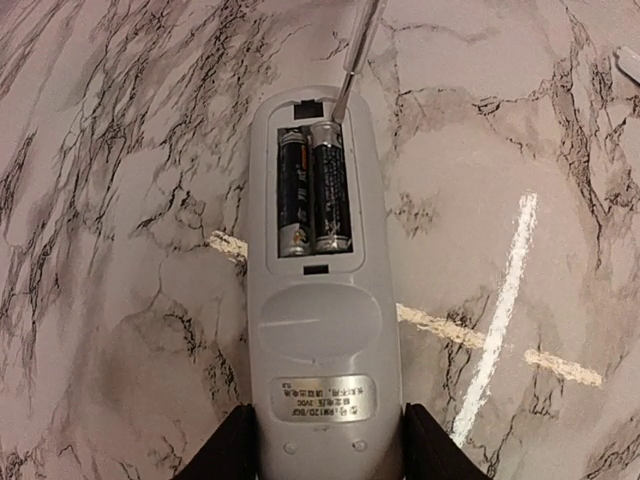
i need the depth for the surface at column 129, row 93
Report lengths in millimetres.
about 149 millimetres
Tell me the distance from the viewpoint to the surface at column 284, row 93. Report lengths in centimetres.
about 11.5 centimetres
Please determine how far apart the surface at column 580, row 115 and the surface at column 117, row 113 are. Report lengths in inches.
about 9.1 inches
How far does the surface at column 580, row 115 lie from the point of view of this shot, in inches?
about 4.6 inches
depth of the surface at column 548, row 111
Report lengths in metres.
about 0.120 metres
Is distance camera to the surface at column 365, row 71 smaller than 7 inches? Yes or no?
yes
